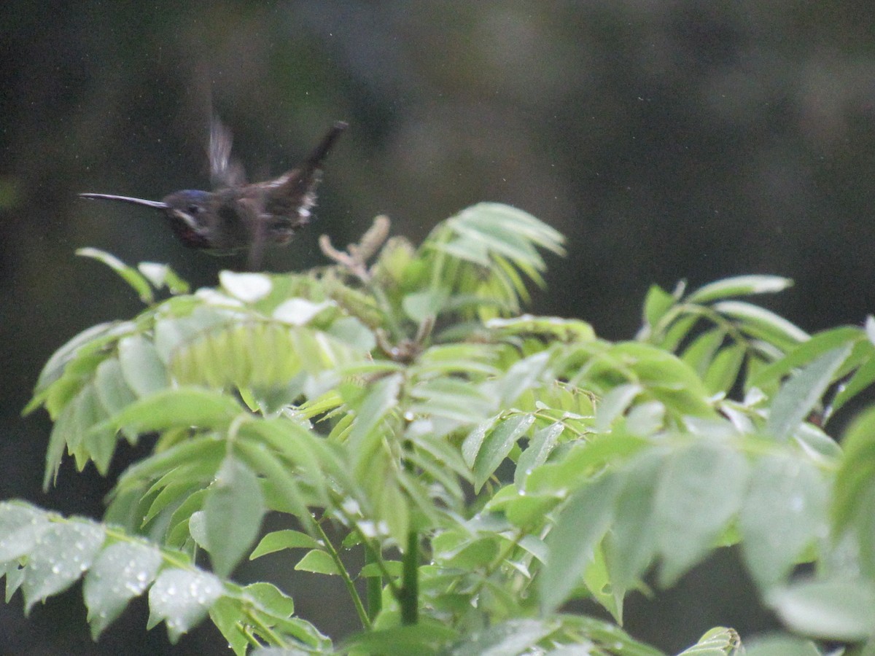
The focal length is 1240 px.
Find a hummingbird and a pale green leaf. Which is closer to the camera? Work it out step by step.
Hummingbird: pixel (241, 201), depth ≈ 53.3 cm
Pale green leaf: pixel (696, 503), depth ≈ 31.9 cm
Compare the depths: 31.9 < 53.3
Closer to the camera: pale green leaf
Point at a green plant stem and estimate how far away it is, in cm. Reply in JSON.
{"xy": [344, 576], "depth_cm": 46.5}
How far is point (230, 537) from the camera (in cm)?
33.9
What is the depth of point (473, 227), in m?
0.408
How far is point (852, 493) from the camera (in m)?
0.317
